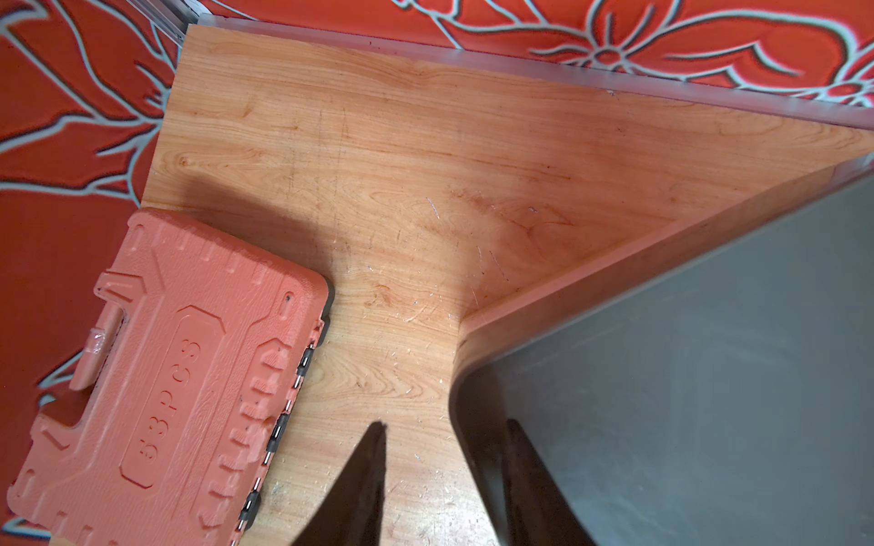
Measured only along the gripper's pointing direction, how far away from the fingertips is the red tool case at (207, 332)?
15 cm
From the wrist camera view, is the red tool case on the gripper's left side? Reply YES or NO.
YES
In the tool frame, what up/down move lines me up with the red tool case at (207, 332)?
down by 8 cm
